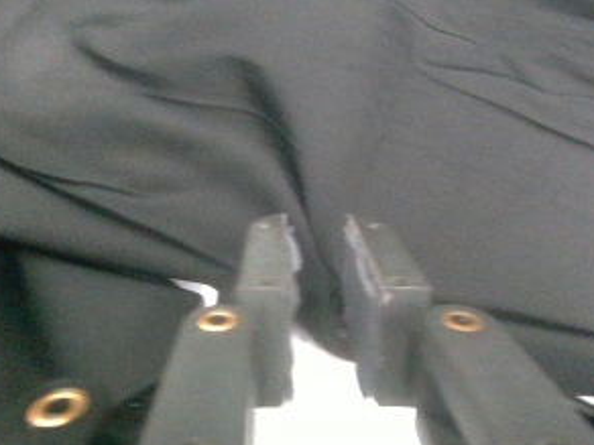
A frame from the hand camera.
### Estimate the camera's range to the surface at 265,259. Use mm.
89

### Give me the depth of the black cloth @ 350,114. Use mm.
194

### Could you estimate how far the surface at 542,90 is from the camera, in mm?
223

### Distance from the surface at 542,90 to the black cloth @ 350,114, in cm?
10.3

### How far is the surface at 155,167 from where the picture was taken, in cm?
16.8

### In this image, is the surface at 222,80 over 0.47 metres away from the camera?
No

